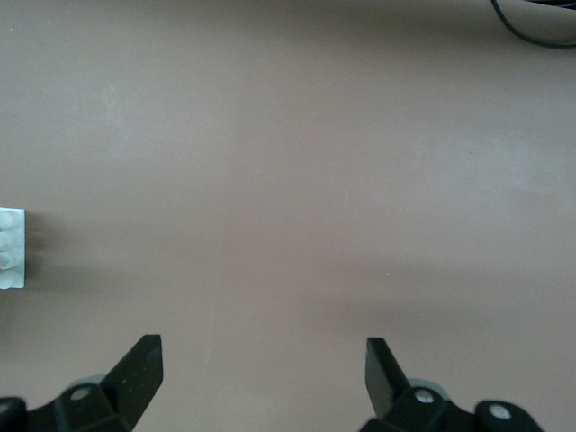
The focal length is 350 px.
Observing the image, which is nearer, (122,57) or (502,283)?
(122,57)

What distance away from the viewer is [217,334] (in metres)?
0.58

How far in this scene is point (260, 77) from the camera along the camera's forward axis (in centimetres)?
54.2

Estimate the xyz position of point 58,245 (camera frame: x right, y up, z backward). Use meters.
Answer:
(-0.372, -0.045, -0.556)

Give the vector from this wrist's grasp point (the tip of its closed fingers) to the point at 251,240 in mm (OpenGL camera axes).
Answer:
(-52, 22, -403)

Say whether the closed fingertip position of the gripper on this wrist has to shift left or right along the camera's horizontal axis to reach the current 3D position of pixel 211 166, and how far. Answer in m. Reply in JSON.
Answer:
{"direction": "left", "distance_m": 0.113}

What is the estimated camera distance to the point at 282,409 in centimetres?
59.9

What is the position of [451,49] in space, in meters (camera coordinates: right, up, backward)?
(0.256, 0.267, -0.549)

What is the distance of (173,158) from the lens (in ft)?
1.80

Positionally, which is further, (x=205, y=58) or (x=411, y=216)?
(x=411, y=216)

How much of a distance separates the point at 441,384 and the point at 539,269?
10.28 inches

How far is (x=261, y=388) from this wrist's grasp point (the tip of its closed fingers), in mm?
490

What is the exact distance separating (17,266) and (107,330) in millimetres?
172

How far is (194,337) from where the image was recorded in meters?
0.58

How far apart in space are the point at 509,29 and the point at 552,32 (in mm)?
69

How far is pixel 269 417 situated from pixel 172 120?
52.3 cm

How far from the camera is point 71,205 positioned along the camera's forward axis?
0.55m

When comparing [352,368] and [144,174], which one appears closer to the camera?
[144,174]

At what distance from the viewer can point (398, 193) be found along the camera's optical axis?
1.865 feet

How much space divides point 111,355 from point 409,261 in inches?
20.54

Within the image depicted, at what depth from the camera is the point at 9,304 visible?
562mm

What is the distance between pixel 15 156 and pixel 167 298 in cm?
32.5

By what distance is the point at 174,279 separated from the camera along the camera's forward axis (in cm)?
56.9

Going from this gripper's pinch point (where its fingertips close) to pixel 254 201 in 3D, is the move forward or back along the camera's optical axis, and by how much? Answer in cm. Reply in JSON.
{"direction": "forward", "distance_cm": 39.7}

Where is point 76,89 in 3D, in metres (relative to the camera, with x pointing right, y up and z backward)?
(-0.330, 0.198, -0.533)
